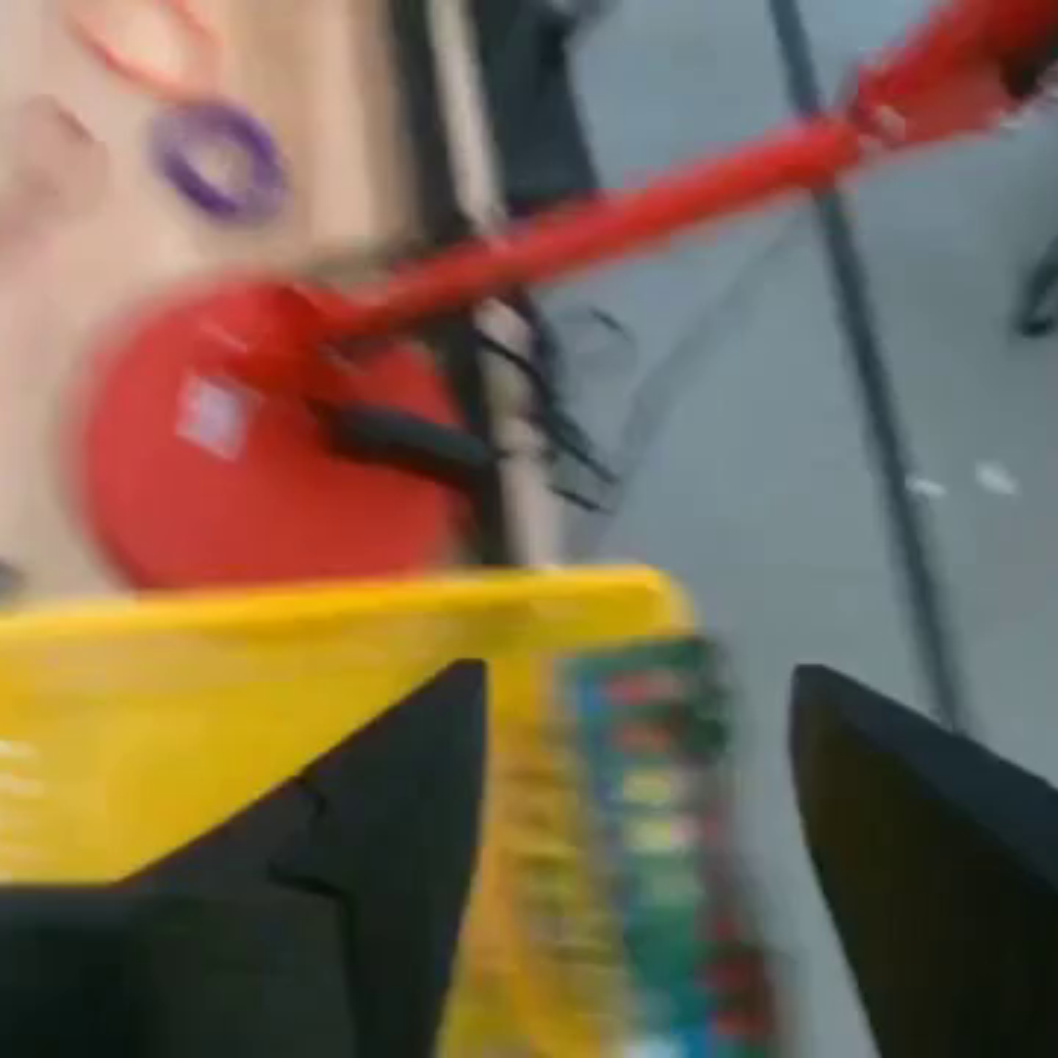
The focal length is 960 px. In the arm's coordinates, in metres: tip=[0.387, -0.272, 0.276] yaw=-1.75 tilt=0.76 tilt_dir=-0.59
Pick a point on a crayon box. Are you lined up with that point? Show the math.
Crayon box: at (650, 818)
Going straight down, the gripper lands at: (331, 801)
Offset right in the picture ≈ 0.021 m
Offset up in the picture ≈ -0.011 m
Picture right, in the arm's axes = (cos(yaw), sin(yaw)) = (cos(-1.75), sin(-1.75)) = (-0.178, -0.984)
Picture up, in the arm's axes = (-sin(yaw), cos(yaw)) = (0.984, -0.178)
Move = offset right · picture right + offset up · picture up = 0.021 · (-0.178, -0.984) + (-0.011) · (0.984, -0.178) = (-0.015, -0.019) m
Target = tip + move = (0.387, -0.272) + (-0.015, -0.019) = (0.372, -0.291) m
Length of the move = √((-0.015)² + (-0.019)²) = 0.024 m
Lined up (within 0.02 m)? 0.024 ≥ 0.02, so no
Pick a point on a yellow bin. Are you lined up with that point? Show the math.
Yellow bin: at (168, 739)
Going straight down, the gripper lands at: (331, 801)
Offset right in the picture ≈ -0.056 m
Offset up in the picture ≈ 0.007 m
Picture right, in the arm's axes = (cos(yaw), sin(yaw)) = (cos(-1.75), sin(-1.75)) = (-0.178, -0.984)
Picture up, in the arm's axes = (-sin(yaw), cos(yaw)) = (0.984, -0.178)
Move = offset right · picture right + offset up · picture up = -0.056 · (-0.178, -0.984) + 0.007 · (0.984, -0.178) = (0.017, 0.054) m
Target = tip + move = (0.387, -0.272) + (0.017, 0.054) = (0.404, -0.218) m
Length of the move = √(0.017² + 0.054²) = 0.057 m
Lined up (within 0.02 m)? 0.057 ≥ 0.02, so no
